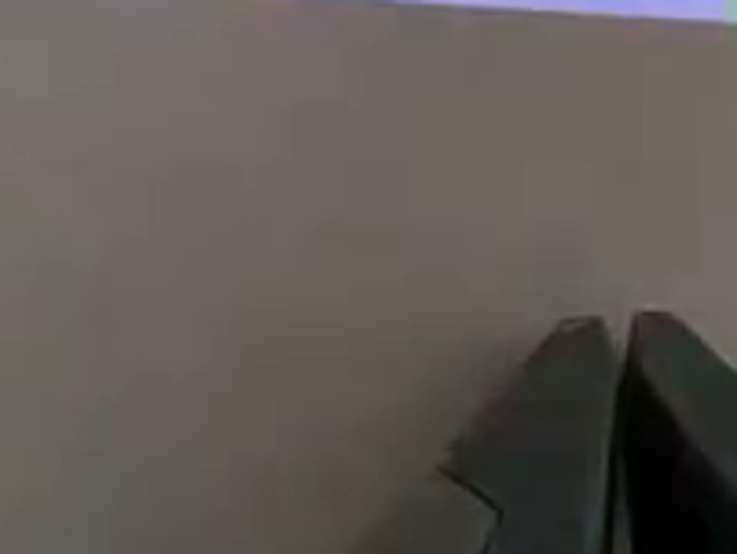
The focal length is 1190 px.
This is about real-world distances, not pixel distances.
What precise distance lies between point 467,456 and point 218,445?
1.77 inches

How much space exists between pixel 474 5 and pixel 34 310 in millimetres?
59

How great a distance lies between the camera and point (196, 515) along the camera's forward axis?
0.115 m

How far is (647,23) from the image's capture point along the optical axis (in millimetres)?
139

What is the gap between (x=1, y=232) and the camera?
12.3cm

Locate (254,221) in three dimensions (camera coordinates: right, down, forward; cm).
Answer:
(-1.2, -0.6, 12.6)

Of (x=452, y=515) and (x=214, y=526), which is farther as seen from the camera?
(x=214, y=526)

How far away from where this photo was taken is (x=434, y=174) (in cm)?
12.9

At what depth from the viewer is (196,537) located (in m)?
0.115

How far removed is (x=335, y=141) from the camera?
129 millimetres

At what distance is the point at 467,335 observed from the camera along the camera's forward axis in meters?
0.124

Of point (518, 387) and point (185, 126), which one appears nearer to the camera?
point (518, 387)

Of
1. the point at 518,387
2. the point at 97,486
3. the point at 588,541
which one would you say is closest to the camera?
the point at 588,541

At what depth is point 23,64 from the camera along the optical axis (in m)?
0.130

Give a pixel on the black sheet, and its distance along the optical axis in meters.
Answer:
(394, 247), 0.126 meters

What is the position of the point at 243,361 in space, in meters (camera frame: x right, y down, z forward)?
(-0.012, 0.008, 0.120)

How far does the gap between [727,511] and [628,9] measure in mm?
84

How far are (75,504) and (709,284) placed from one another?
6.9 cm
